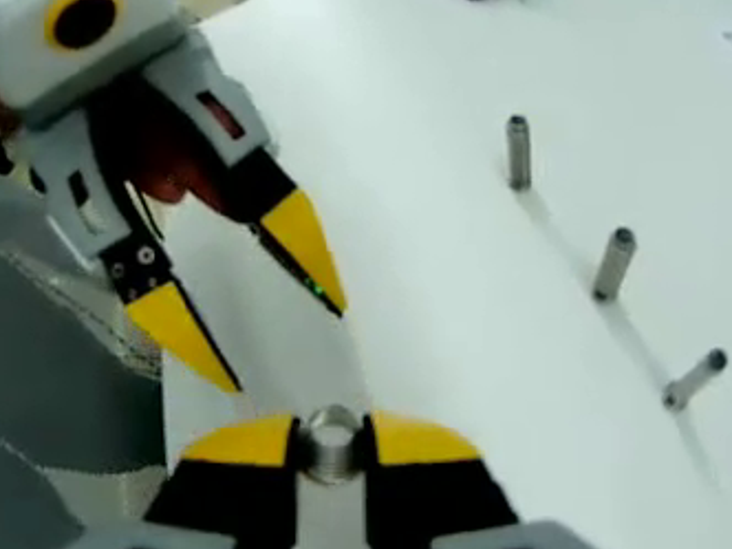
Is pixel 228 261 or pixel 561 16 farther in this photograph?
pixel 561 16

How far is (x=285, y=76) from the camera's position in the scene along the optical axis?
45.1 cm

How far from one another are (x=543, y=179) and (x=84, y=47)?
28.3 centimetres

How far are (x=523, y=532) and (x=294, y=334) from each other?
23.6cm

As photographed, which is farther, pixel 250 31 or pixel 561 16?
pixel 250 31

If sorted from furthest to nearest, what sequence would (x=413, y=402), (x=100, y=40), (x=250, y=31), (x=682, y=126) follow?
(x=250, y=31), (x=682, y=126), (x=413, y=402), (x=100, y=40)

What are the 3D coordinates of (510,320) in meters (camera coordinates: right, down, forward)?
(0.082, 0.028, 0.256)

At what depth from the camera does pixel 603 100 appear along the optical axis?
0.322 meters

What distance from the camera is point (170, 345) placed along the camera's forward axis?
0.150 metres

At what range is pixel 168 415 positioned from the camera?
27.4cm

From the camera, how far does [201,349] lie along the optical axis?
153mm

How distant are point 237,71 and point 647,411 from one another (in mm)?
516

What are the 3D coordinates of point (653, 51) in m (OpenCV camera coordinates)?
(0.276, -0.193, 0.336)

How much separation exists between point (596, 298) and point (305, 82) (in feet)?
1.125

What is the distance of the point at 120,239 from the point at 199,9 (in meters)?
3.190

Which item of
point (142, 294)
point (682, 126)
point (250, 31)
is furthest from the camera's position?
point (250, 31)

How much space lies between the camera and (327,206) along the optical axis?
0.337m

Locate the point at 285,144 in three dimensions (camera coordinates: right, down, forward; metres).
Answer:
(-0.070, -0.113, 0.388)

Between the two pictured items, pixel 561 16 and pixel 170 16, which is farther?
pixel 561 16

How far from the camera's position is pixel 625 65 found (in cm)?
33.6

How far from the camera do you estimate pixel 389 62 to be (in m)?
0.418

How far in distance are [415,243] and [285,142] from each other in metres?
0.166

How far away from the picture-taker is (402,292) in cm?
28.4
